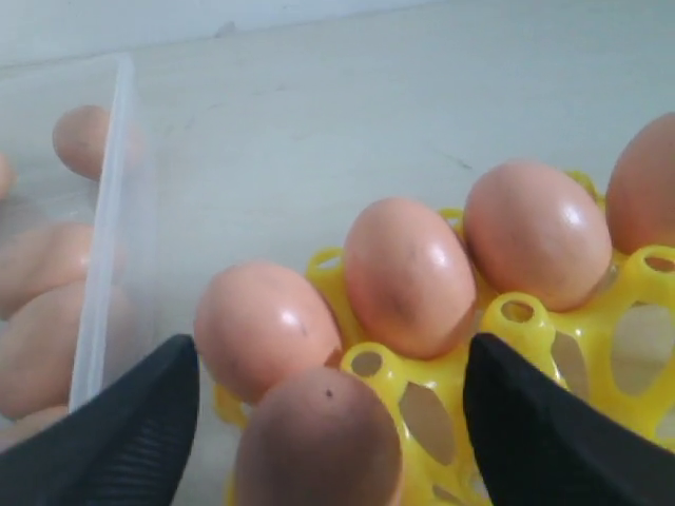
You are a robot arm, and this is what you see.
How far left or right should I steer the arm to line up with the egg near (317,444)?

Left by 0.3 centimetres.

